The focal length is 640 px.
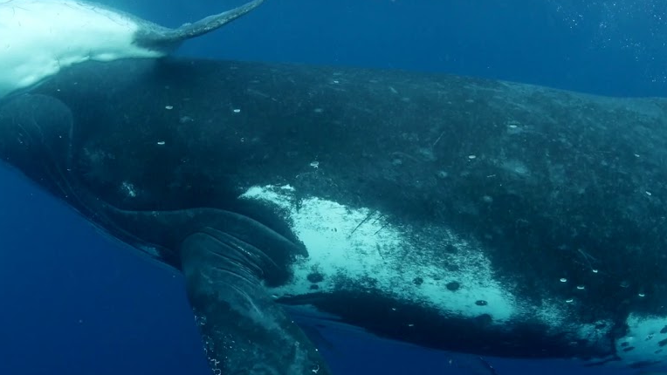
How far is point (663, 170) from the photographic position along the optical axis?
6045 millimetres

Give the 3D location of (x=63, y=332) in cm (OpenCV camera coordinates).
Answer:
(-939, 506, 2102)

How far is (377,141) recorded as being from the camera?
18.4 feet

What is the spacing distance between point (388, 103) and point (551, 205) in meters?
1.64

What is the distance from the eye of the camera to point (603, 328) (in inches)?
237

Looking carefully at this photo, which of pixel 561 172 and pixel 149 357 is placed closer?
pixel 561 172

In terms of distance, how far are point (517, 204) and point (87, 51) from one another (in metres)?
4.01

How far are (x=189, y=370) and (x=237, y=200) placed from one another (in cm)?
1323

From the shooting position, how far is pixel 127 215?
590cm

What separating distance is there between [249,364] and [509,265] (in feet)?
7.99

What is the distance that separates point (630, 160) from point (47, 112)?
17.8ft

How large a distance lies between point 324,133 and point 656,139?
3.12 meters

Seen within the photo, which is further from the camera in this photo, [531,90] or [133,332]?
[133,332]

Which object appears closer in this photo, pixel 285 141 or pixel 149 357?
pixel 285 141

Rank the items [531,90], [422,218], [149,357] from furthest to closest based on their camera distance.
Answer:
[149,357] > [531,90] > [422,218]

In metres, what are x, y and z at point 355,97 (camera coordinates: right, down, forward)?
(0.19, -0.82, 5.91)

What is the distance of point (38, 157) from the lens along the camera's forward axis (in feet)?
20.2

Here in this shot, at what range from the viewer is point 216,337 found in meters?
4.50

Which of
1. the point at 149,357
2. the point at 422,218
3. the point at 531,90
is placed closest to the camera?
the point at 422,218

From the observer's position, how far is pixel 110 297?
21469mm

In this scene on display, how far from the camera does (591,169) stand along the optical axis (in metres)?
5.74

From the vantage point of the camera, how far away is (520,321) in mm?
5757

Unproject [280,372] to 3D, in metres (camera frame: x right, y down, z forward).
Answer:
(-0.37, 1.28, 4.31)
